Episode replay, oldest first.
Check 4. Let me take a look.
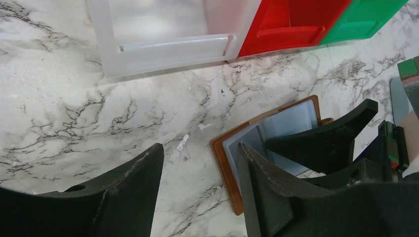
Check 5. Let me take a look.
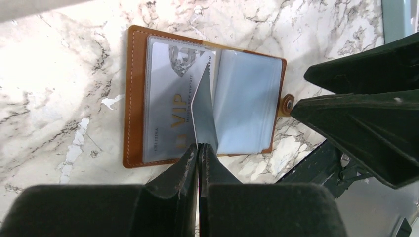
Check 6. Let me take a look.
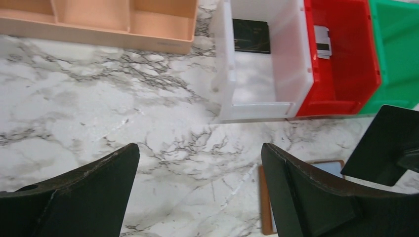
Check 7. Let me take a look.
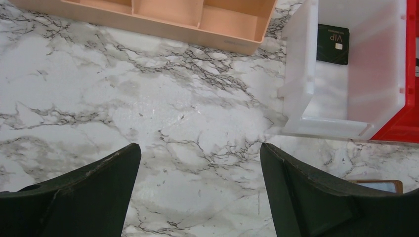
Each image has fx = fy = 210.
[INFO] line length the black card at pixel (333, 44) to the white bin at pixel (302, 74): 5in
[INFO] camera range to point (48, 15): 11in
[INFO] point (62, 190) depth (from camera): 3in
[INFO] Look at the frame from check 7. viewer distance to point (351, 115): 12in
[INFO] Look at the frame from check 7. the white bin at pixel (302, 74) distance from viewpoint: 9in
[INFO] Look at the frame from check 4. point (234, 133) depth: 10in
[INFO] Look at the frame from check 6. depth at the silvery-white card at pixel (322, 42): 15in
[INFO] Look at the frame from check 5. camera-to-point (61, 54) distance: 5in
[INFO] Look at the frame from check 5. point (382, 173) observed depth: 5in
